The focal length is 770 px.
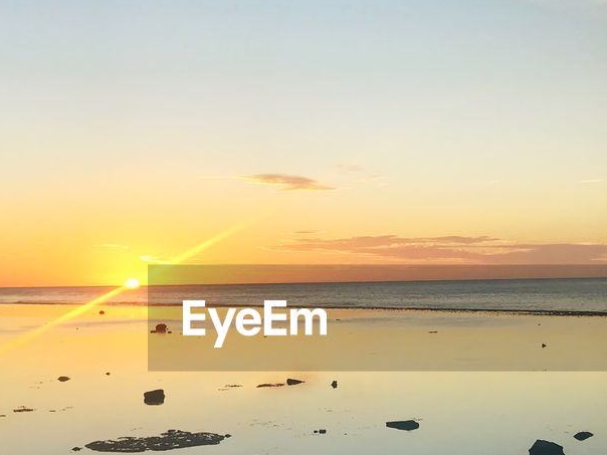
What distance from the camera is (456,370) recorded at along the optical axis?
64.8 meters

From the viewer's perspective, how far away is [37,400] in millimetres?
51873

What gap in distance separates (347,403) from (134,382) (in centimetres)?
1890

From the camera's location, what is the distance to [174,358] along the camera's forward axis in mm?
77564

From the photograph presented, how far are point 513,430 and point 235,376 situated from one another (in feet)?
95.0

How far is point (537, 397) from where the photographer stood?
50.7 m

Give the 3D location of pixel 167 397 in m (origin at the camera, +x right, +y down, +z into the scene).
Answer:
(-9.50, 12.00, 53.61)

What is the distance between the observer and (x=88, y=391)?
56.1m

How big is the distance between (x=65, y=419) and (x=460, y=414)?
23730 millimetres

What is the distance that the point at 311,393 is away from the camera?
54.5 m

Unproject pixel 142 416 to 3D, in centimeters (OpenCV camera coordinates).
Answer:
(-983, 1163, 4670)

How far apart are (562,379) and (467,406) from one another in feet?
45.7

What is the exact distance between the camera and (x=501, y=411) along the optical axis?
46.2 m

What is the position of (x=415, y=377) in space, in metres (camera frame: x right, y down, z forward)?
(9.09, 12.20, 61.18)

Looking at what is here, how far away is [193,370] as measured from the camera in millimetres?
68390

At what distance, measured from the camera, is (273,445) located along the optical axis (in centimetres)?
3890

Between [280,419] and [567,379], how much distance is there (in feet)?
82.8

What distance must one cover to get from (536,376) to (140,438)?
110 ft
